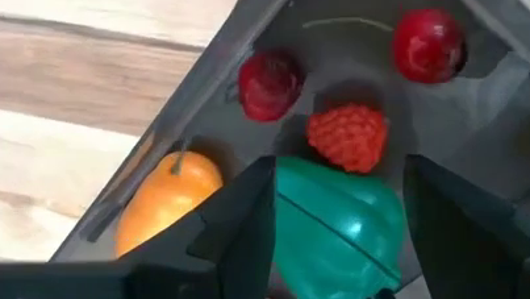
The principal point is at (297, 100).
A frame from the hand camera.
Using a camera-centered coordinate system with x right, y down, z forward, where is the bumpy red toy raspberry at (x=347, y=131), in cm? (1.4, 1.0, 13.8)
Relative to the point where the closed fingertips meet, find the position of the red berry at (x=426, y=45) along the camera axes x right, y down, z forward. Give the answer in cm. (2.5, -3.4, 1.7)
